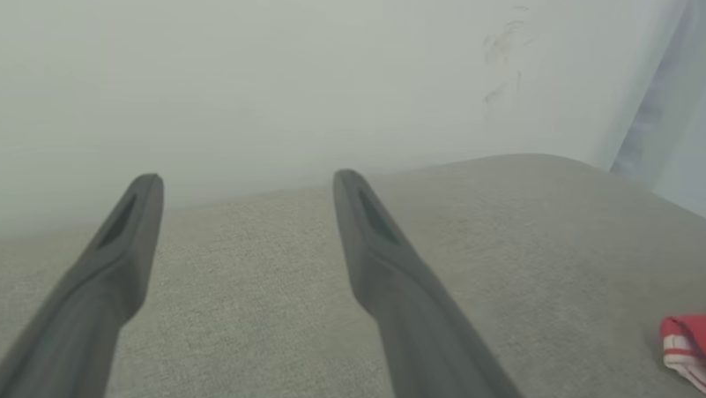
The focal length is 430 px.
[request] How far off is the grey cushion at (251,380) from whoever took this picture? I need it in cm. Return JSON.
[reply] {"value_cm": 24}
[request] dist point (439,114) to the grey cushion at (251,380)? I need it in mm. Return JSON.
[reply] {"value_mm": 592}
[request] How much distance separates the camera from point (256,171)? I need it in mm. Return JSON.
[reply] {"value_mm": 597}
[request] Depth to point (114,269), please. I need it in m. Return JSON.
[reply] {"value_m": 0.07}
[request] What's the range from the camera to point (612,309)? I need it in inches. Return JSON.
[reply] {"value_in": 14}
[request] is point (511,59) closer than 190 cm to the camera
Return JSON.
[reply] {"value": true}
